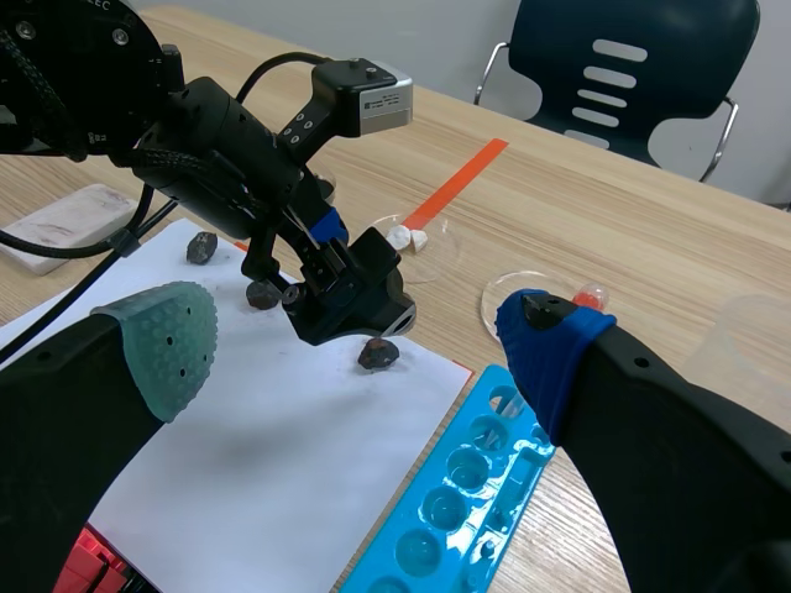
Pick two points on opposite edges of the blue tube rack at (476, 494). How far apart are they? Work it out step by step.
Real span: about 6.2 cm
Edges: (414, 475), (510, 539)
Span in pixels = sqrt((510 - 414)^2 + (539 - 475)^2) = 115 px
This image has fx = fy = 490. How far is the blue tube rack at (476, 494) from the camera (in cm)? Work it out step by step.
Distance = focal length * real span / span in pixels = 490 * 6.2 / 115 = 26.4 cm
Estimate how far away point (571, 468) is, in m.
0.30
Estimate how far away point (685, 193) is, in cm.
53.1
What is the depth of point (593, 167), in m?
0.56
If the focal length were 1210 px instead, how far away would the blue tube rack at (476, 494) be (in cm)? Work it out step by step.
Distance = focal length * real span / span in pixels = 1210 * 6.2 / 115 = 65.2 cm
